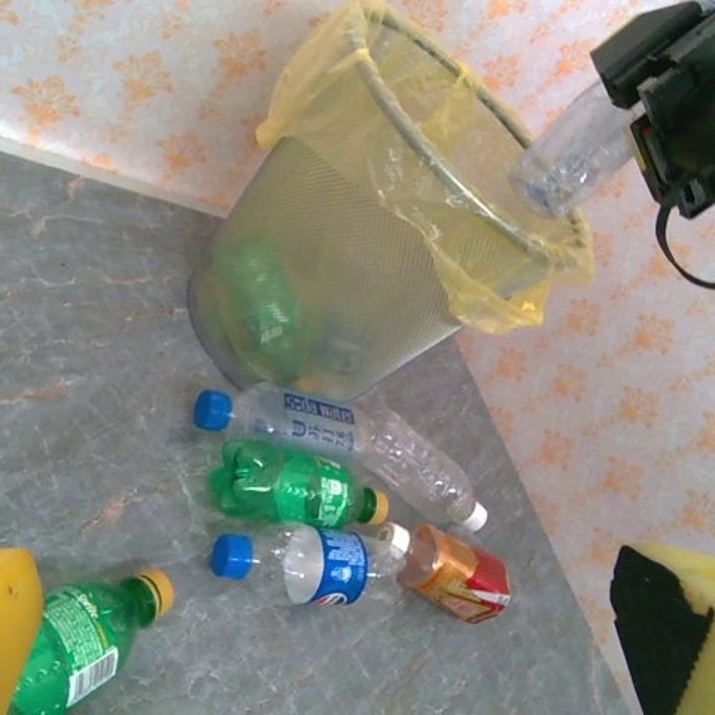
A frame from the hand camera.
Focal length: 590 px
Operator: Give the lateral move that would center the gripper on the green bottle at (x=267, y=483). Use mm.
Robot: left by 41 mm
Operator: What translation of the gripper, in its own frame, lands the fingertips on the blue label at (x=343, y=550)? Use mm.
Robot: right by 16 mm, down by 250 mm, forward by 266 mm
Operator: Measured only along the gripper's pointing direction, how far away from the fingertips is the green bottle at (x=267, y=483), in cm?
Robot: 29 cm
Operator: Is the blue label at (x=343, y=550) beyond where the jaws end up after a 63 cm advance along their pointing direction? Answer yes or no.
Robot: no
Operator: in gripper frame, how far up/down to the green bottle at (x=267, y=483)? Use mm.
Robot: down by 204 mm
